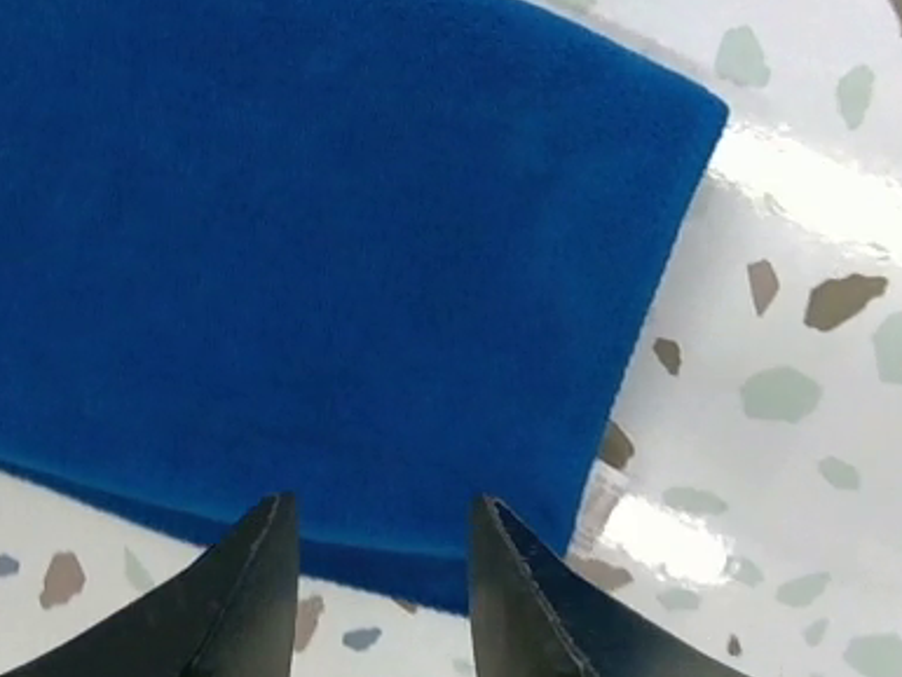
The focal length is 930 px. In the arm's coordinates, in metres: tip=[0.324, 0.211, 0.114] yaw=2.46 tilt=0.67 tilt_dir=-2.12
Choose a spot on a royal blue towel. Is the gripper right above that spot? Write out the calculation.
Royal blue towel: at (132, 188)
Where the gripper would land: (420, 405)
Error right in the picture ≈ -0.073 m
Error up in the picture ≈ 0.054 m
Picture right, in the arm's axes = (cos(yaw), sin(yaw)) = (cos(2.46), sin(2.46)) = (-0.777, 0.630)
Picture up, in the arm's axes = (-sin(yaw), cos(yaw)) = (-0.630, -0.777)
Move = error right × picture right + error up × picture up = -0.073 × (-0.777, 0.630) + 0.054 × (-0.630, -0.777) = (0.023, -0.088) m
New position = tip + move = (0.324, 0.211) + (0.023, -0.088) = (0.347, 0.123) m
Length of the move = √(0.023² + (-0.088)²) = 0.091 m
Lined up (within 0.02 m)? 0.091 ≥ 0.02, so no
